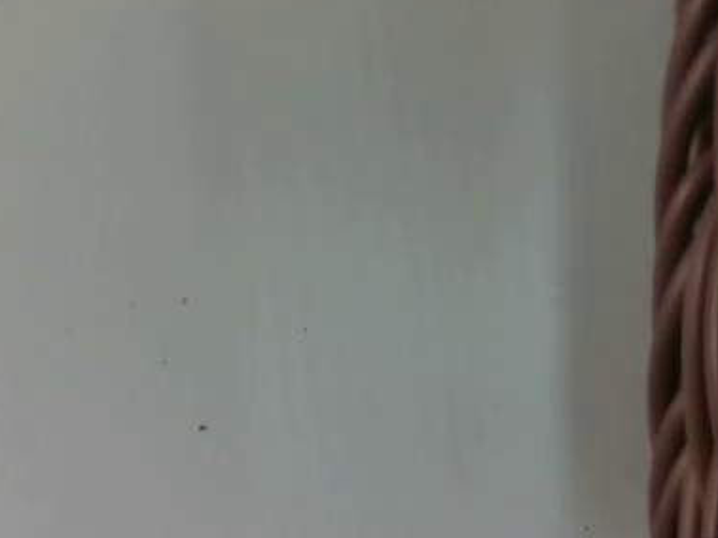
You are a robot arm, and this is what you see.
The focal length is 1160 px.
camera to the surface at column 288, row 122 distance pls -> 22.0 cm
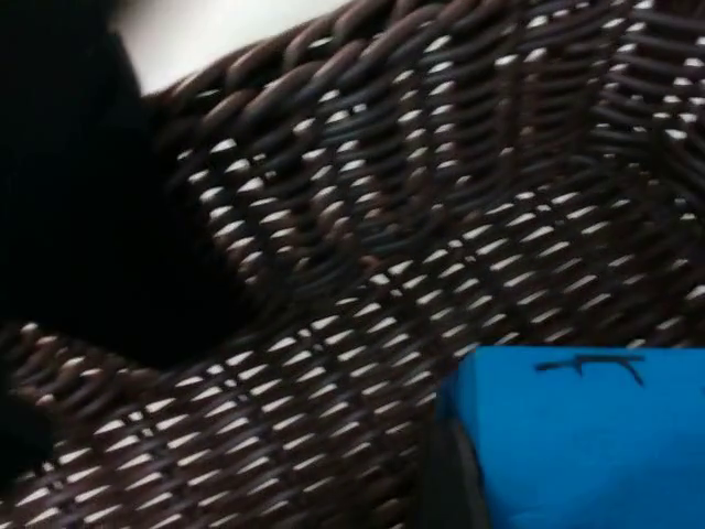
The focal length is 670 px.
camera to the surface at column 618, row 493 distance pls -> 9.6 cm
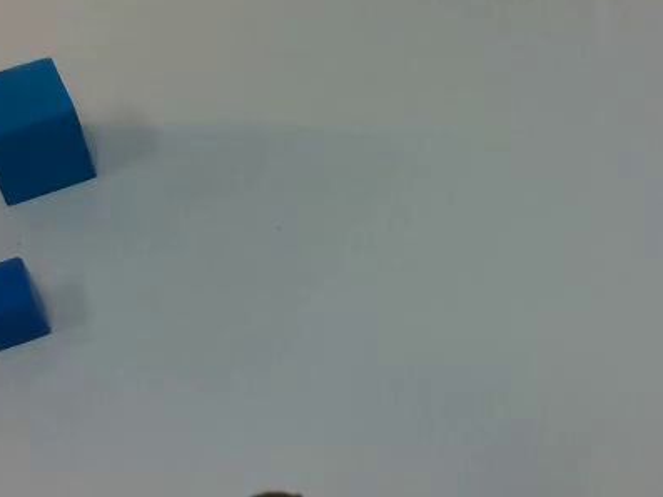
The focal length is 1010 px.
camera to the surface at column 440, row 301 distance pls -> 49.0 cm
